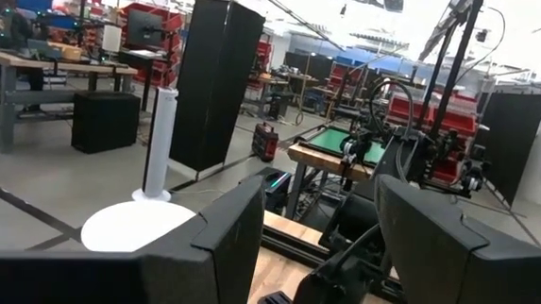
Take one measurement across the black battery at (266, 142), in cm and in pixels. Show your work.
Physical span ≈ 34.5 cm
Opposite edges: (253, 139), (276, 145)
Span in the image = √((276 - 253)² + (145 - 139)²) = 24 px
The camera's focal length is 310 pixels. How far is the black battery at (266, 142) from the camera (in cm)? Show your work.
Depth = focal length · physical span / span in the image = 310 · 34.5 / 24 = 445.6 cm
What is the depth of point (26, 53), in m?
2.851
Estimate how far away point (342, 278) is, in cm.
29.5
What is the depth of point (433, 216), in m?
0.073
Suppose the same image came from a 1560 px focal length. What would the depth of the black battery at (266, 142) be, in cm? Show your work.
Depth = focal length · physical span / span in the image = 1560 · 34.5 / 24 = 2242.5 cm
